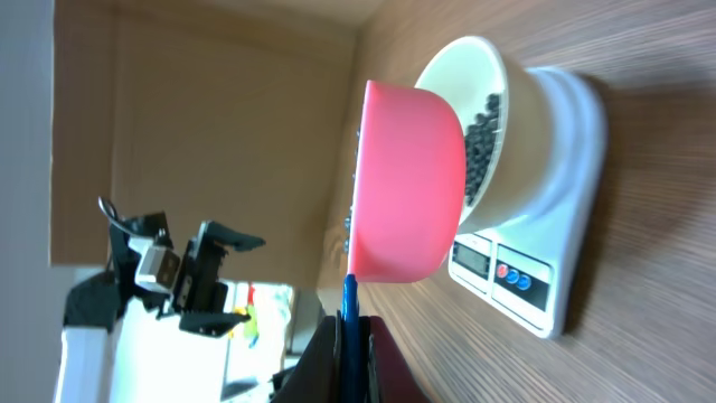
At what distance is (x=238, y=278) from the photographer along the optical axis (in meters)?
1.06

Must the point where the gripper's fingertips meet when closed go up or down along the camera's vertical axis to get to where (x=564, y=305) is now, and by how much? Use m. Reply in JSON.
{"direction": "down", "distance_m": 0.046}

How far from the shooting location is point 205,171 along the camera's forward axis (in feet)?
3.20

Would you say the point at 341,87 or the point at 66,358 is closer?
the point at 66,358

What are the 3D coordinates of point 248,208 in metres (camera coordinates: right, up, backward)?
(-0.298, -0.023, -1.026)

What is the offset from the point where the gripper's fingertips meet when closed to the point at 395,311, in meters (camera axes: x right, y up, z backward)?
(0.067, -0.144, -0.489)

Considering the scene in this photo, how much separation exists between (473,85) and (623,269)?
196mm

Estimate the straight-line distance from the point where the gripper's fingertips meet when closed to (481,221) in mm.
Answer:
198

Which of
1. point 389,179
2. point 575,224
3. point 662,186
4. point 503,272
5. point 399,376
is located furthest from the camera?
point 503,272

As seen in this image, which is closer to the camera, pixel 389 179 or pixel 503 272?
pixel 389 179

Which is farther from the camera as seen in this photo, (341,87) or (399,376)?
(341,87)

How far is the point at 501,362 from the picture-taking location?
1.138 ft

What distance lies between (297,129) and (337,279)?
430 mm

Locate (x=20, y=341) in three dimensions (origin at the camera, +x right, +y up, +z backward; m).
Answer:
(-1.887, -0.799, -2.035)

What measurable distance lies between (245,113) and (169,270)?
64.7cm

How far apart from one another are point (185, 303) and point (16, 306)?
7.621 feet

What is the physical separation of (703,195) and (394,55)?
1.981 feet

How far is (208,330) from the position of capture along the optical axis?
44.7cm

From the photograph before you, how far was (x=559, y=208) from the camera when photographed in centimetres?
27.6

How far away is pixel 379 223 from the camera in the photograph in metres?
0.11

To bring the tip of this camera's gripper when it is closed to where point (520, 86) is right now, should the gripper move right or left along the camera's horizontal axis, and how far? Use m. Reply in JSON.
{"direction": "right", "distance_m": 0.114}

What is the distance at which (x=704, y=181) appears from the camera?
211 mm

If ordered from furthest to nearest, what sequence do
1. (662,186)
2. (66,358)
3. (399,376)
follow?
(66,358) → (662,186) → (399,376)

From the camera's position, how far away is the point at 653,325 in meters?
0.23

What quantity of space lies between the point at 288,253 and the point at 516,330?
32.61 inches

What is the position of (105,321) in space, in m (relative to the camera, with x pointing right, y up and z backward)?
(-0.325, -0.158, -0.469)

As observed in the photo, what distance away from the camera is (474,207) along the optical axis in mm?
250
